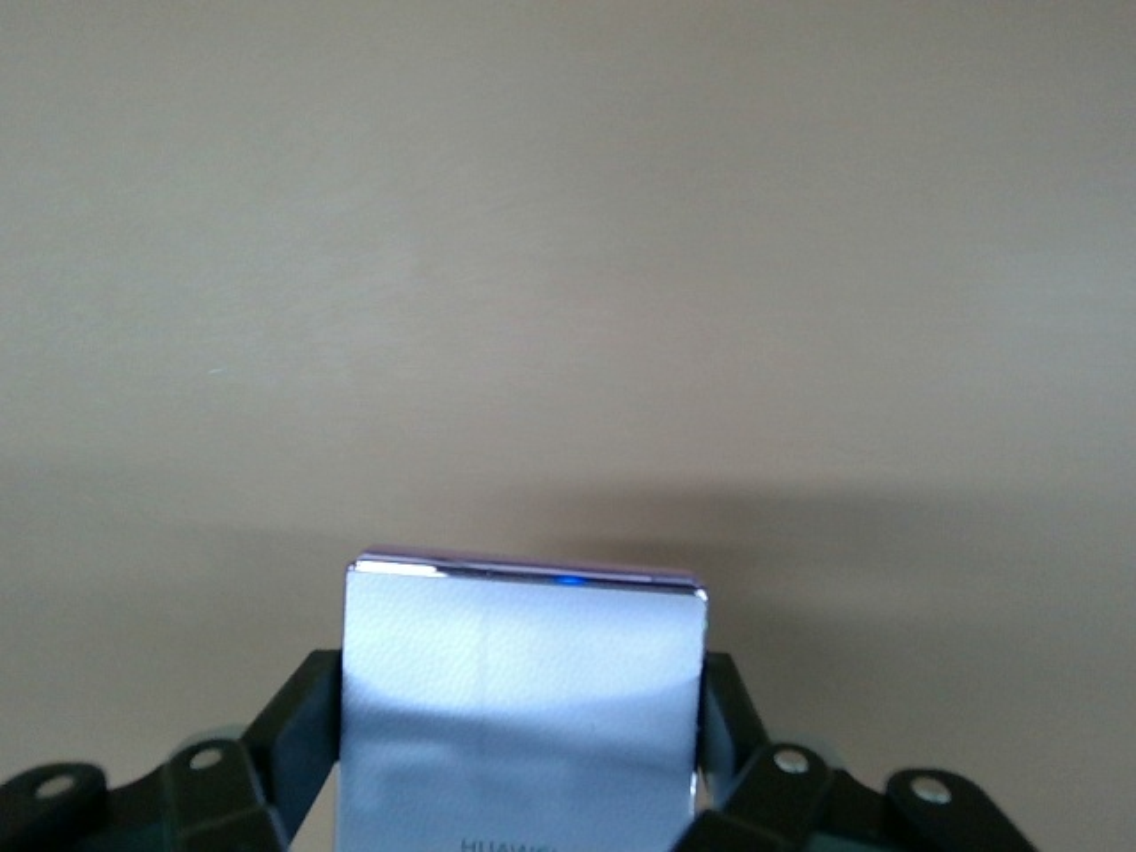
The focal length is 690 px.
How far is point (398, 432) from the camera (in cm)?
27.7
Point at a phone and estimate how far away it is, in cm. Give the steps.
Position in the image: (519, 714)
Edge pixels: (343, 698), (695, 712)
Span in pixels = sqrt((695 - 343)^2 + (712 - 698)^2) = 352 px
Real span ≈ 7.2 cm
Distance from the camera = focal length * real span / span in pixels = 690 * 7.2 / 352 = 14.1 cm
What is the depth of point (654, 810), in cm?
13.8
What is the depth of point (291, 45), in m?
0.27
